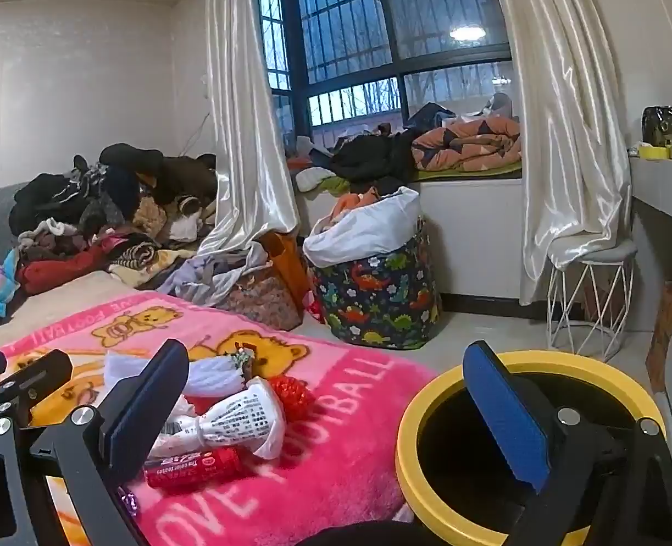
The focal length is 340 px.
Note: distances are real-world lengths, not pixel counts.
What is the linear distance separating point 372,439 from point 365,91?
2.451 metres

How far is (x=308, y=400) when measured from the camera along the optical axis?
1.131 ft

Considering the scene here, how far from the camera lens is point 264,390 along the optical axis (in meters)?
0.303

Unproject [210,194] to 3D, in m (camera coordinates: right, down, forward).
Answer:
(-0.741, -0.456, 1.851)

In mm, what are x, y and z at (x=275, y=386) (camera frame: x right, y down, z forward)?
(-64, 122, 343)

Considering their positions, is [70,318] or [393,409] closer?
[393,409]

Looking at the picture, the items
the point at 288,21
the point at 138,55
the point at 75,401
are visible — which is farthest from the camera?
the point at 288,21

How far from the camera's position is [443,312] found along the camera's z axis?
1.588m

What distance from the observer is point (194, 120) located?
2144 millimetres

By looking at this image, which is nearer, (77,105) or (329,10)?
(77,105)

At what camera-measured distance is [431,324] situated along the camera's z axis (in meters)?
1.371

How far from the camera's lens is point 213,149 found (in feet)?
6.833

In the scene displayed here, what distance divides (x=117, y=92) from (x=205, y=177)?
120.0 cm

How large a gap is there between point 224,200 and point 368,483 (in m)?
1.815

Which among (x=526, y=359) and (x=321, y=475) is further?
(x=526, y=359)

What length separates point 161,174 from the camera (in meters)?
1.555

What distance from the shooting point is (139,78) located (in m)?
2.041

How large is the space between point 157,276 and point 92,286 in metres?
0.517

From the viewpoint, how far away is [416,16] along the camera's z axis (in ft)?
5.871

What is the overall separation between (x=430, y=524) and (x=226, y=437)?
18.7cm

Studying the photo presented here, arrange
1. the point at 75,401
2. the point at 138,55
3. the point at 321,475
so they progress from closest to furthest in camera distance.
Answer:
the point at 321,475 → the point at 75,401 → the point at 138,55

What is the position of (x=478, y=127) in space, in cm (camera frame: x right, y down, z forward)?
(62.5, -62.0, 127.0)

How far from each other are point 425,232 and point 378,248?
0.273 m
